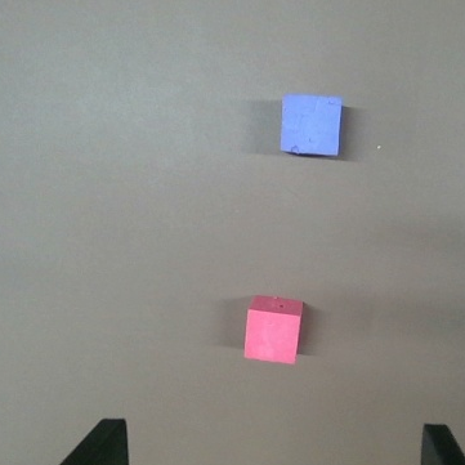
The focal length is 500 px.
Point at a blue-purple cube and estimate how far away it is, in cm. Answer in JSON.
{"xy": [309, 132], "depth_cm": 52.3}
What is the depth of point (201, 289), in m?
0.62
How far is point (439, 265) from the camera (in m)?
0.61
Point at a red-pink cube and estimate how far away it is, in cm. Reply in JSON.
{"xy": [272, 325], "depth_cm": 56.9}
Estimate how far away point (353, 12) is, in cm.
55.3
